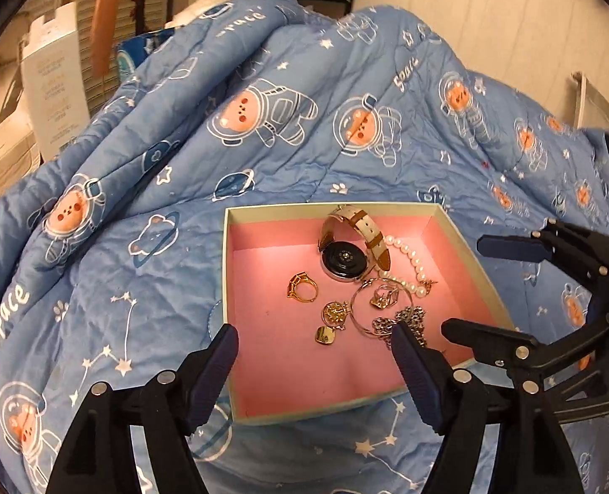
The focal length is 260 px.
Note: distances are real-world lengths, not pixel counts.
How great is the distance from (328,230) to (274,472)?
0.623 feet

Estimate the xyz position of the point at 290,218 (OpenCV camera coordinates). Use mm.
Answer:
(-12, -23, 208)

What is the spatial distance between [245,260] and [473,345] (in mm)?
182

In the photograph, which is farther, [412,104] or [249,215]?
[412,104]

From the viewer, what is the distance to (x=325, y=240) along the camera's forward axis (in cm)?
22.5

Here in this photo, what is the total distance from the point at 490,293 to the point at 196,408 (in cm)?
20.8

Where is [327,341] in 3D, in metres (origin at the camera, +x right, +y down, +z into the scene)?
(0.016, 0.067, 0.174)

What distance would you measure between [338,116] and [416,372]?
0.910 ft

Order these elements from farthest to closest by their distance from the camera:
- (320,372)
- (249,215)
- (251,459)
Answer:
(249,215) > (320,372) > (251,459)

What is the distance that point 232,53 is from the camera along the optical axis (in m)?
0.226

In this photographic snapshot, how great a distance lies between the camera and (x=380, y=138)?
0.971 ft

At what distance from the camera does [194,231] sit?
0.741ft

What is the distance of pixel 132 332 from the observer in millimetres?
150

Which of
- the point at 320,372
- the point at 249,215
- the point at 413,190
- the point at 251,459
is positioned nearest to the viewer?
the point at 251,459

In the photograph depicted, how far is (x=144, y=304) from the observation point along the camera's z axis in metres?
0.167

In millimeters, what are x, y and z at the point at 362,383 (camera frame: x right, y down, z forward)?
(39, 94, 156)

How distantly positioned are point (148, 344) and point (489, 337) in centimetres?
20.9

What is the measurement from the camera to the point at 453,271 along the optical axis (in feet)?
0.695

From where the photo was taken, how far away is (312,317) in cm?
18.8

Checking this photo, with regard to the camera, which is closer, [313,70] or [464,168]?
[313,70]

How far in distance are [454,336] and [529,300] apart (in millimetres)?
220

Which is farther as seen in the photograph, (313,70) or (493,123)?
(493,123)

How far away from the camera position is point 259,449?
118 mm
